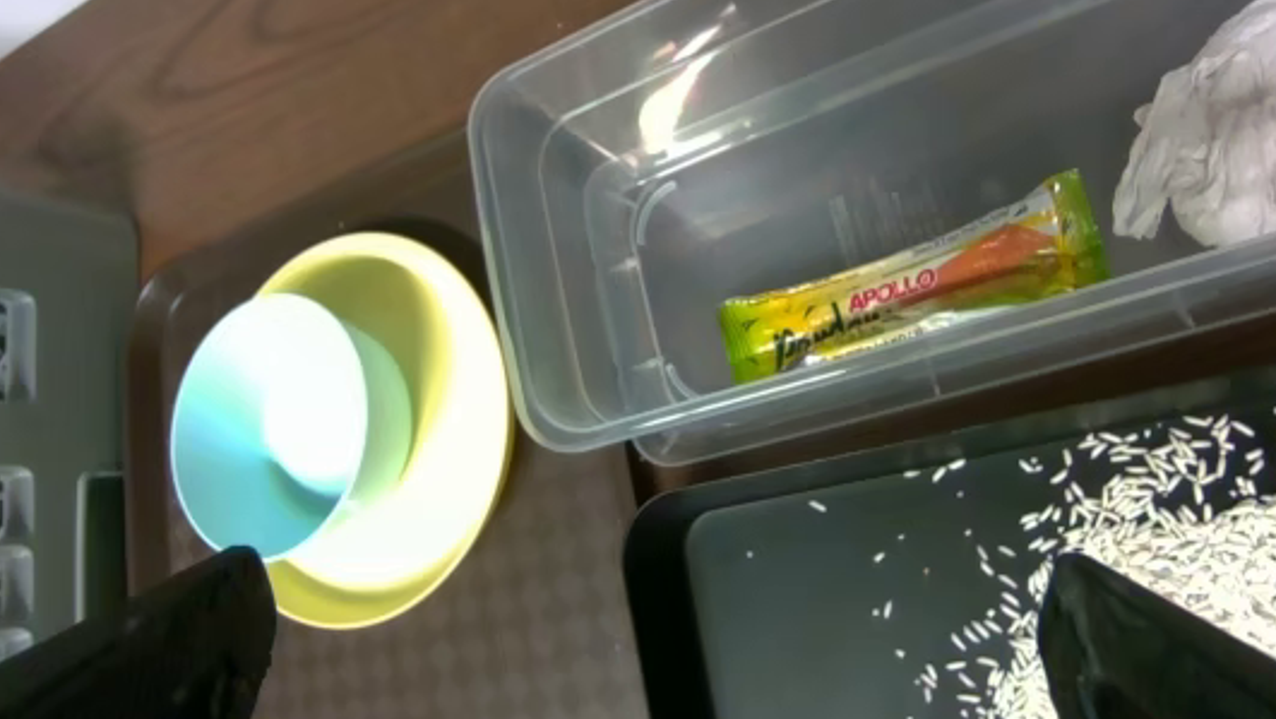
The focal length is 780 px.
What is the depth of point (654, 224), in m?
0.344
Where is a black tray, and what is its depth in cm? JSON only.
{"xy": [784, 688], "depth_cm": 29.2}
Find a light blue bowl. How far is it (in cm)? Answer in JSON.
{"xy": [294, 409], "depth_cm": 40.1}
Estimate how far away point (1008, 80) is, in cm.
29.6
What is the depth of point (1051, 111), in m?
0.288
